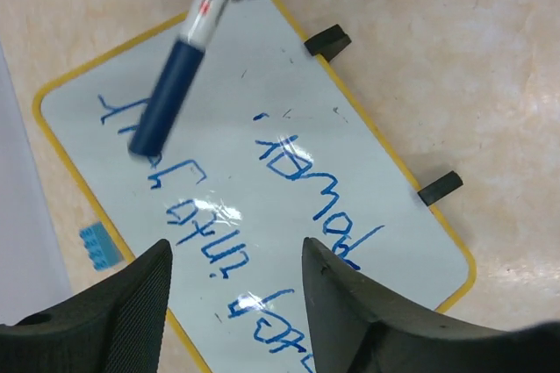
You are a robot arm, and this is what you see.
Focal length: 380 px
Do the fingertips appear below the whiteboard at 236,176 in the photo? yes
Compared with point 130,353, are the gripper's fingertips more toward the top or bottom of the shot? top
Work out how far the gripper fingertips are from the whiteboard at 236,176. 13.1 cm
